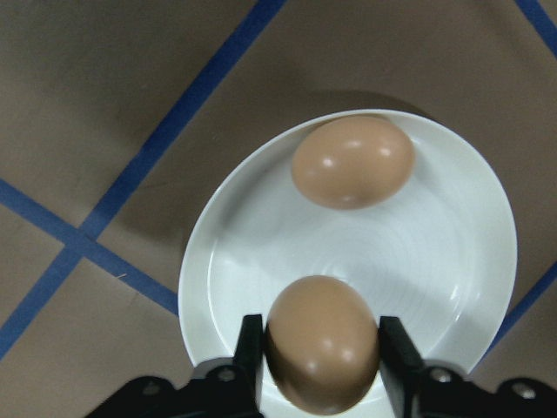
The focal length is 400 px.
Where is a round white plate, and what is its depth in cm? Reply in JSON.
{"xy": [488, 262], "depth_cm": 23.4}
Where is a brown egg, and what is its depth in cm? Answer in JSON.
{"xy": [323, 344], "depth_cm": 13.0}
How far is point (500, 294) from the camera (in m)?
0.232
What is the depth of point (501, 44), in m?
0.215
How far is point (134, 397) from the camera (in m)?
0.100
